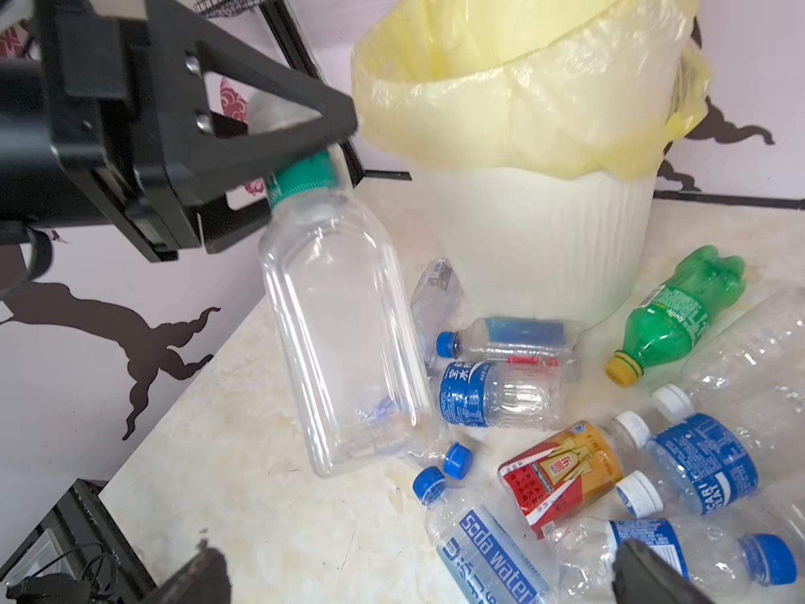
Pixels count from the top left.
In image terms, the vertical direction the red-labelled bottle seen at (556,473) must move to reach the bin seen at (533,246) is up.
To line up with the red-labelled bottle seen at (556,473), the gripper should sidestep right.
Side of the green bottle seen at (673,308) the gripper is on (as seen in the image): left
